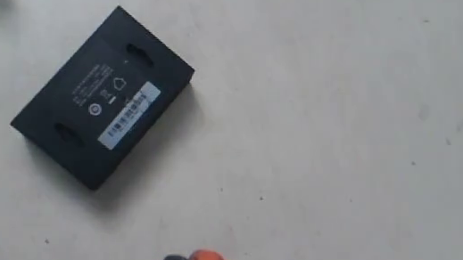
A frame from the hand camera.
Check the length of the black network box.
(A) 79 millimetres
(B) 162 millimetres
(A)
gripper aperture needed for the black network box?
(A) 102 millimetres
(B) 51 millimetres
(B)
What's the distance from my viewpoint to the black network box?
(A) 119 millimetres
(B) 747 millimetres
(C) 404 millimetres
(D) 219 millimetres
(D)
